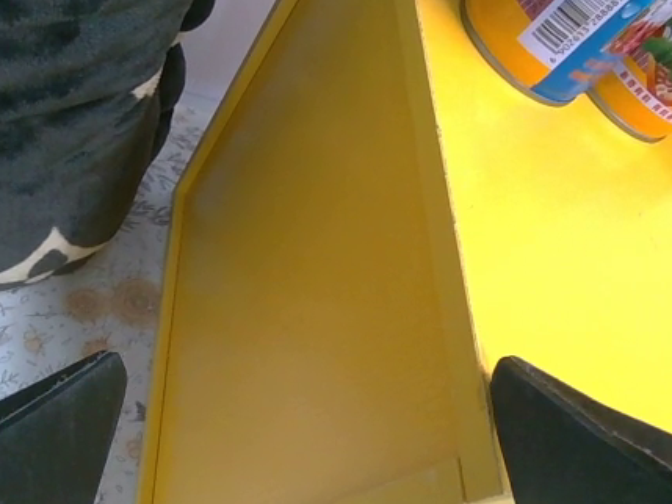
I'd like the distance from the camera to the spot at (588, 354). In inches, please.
The spot at (588, 354) sits about 7.0 inches away.

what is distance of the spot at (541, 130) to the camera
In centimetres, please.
Its depth is about 23.7 centimetres.

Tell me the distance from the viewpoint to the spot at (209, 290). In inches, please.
I'd estimate 15.7 inches.

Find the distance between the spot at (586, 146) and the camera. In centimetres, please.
Depth: 25.1 centimetres.

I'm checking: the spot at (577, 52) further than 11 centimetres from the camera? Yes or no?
yes

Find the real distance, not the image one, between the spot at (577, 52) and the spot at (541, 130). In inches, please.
Estimated: 1.2 inches.

